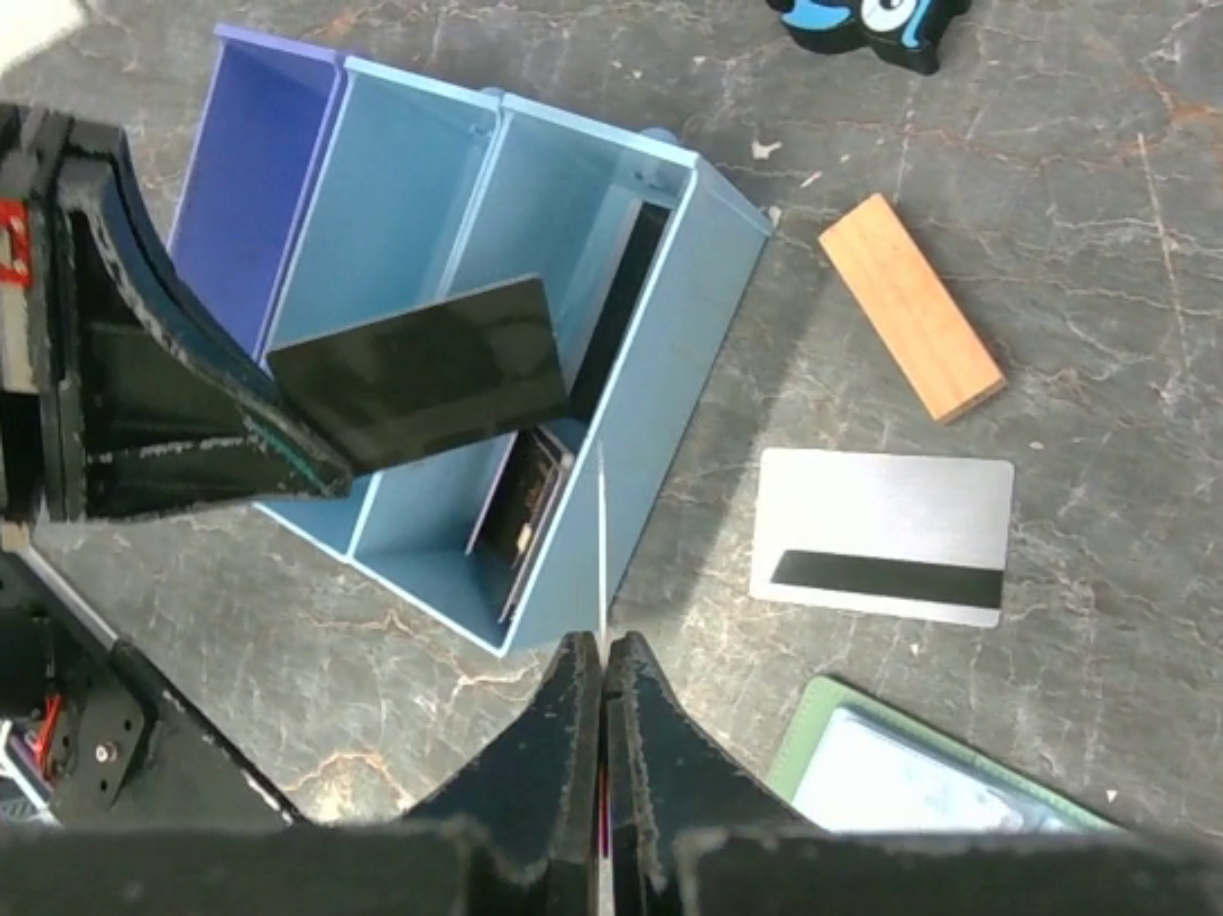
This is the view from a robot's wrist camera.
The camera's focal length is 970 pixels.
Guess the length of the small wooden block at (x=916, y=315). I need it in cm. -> 7.5
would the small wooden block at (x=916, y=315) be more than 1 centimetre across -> yes
